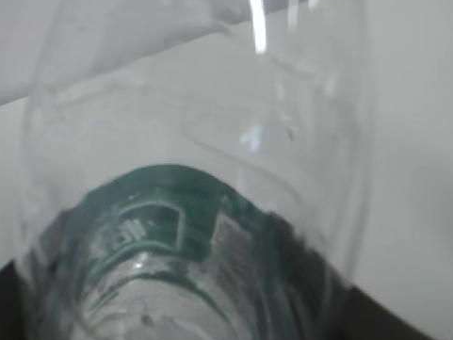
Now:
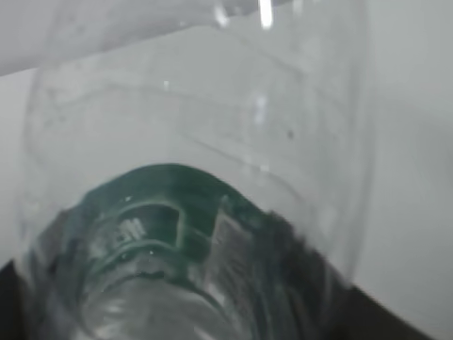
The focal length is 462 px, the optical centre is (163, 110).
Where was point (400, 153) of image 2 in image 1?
[380, 166]
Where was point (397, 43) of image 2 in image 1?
[398, 47]
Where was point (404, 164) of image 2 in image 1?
[382, 176]
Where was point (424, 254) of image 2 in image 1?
[383, 260]
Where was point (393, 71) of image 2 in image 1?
[389, 78]
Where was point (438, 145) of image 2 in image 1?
[416, 157]
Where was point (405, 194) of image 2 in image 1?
[377, 205]
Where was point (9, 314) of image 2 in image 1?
on the gripper
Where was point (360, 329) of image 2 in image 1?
on the gripper
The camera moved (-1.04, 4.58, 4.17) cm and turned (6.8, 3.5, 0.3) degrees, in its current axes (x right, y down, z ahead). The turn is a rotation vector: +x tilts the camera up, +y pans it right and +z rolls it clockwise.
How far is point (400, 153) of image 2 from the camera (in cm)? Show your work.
In image 1: (380, 166)
Lens distortion: small
With the camera's turn undone = (380, 166) rotated by (-6.8, -3.5, -0.3) degrees = (351, 219)
Disparity in y = 219 − 153 = 66 px
Pixels from centre = 219 − 110 = 109 px
Depth = (focal length × move down − pixels from centre × move ahead) / disparity = (462 × 4.58 − 109 × 4.17) / 66 = (2115.96 − 454.53) / 66 = 1661.43 / 66 = 25.2 cm
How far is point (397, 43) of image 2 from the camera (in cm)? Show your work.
In image 1: (398, 47)
Lens distortion: small
With the camera's turn undone = (398, 47) rotated by (-6.8, -3.5, -0.3) degrees = (361, 102)
Disparity in y = 102 − 43 = 59 px
Pixels from centre = 102 − 110 = -8 px
Depth = (focal length × move down − pixels from centre × move ahead) / disparity = (462 × 4.58 − (-8) × 4.17) / 59 = (2115.96 − (-33.36)) / 59 = 2149.32 / 59 = 36.4 cm
